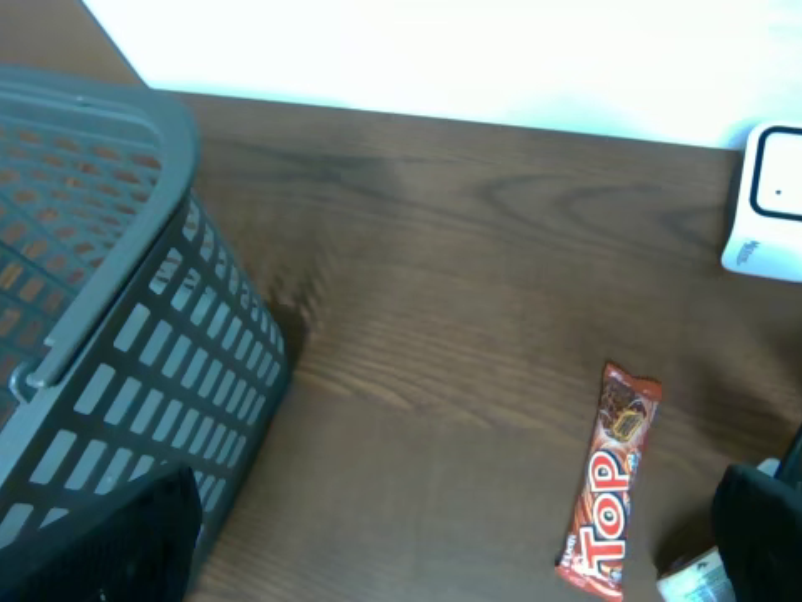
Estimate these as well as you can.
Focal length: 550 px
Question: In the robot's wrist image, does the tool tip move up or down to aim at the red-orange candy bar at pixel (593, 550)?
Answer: down

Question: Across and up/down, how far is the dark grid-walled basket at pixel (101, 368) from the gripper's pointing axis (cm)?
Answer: left: 18.0cm, down: 8.0cm

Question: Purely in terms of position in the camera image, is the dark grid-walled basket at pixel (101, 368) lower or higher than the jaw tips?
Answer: higher

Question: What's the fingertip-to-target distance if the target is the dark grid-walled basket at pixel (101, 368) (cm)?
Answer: 25.5cm

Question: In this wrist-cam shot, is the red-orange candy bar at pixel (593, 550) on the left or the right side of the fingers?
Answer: right

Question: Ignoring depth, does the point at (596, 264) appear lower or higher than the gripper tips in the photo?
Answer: higher

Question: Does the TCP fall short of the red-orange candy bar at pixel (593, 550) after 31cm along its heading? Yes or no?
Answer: no

